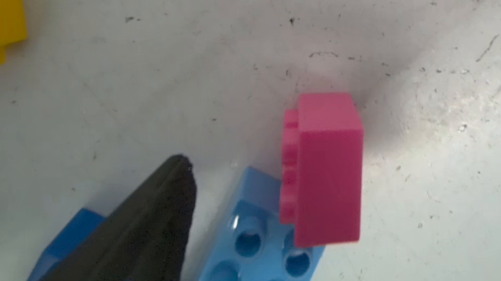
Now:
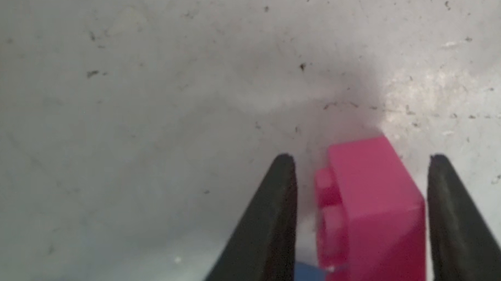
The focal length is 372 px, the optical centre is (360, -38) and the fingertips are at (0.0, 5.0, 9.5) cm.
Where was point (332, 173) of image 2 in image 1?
[297, 108]
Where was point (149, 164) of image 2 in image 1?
[170, 94]
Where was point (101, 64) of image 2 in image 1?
[135, 12]
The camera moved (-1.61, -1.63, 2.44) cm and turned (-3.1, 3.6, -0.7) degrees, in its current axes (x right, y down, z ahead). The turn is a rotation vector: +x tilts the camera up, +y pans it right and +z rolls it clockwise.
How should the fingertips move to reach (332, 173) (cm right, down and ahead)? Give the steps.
Match in image 1: (297, 108)
Lens distortion: small
Corrected for the turn = (297, 108) rotated by (3.1, -3.6, 0.7) degrees = (272, 86)
Parallax in y = 86 - 173 = -87 px
Pixels from centre = 86 - (-38) = 124 px
Depth = (focal length * move down - pixels from centre * move ahead) / parallax = (372 * (-1.63) - 124 * 2.44) / (-87) = (-606.36 - 302.56) / (-87) = -908.92 / (-87) = 10.4 cm
Right of the camera ≈ -0.8 cm
Down from the camera ≈ 5.5 cm
Offset = (right, down, depth) - fingertips = (-0.8, 5.5, 10.4) - (0.0, 5.0, 9.5) = (-0.8, 0.5, 0.9) cm
Would the fingertips close on that exact spot? maybe
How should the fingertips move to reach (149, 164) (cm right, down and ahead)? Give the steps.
Match in image 1: (170, 94)
Lens distortion: small
Corrected for the turn = (170, 94) rotated by (3.1, -3.6, 0.7) degrees = (142, 73)
Parallax in y = 73 - 164 = -91 px
Pixels from centre = 73 - (-38) = 111 px
Depth = (focal length * move down - pixels from centre * move ahead) / parallax = (372 * (-1.63) - 111 * 2.44) / (-91) = (-606.36 - 270.84) / (-91) = -877.2 / (-91) = 9.6 cm
Right of the camera ≈ -5.5 cm
Down from the camera ≈ 4.9 cm
Offset = (right, down, depth) - fingertips = (-5.5, 4.9, 9.6) - (0.0, 5.0, 9.5) = (-5.5, -0.1, 0.1) cm
Would the fingertips close on that exact spot? no
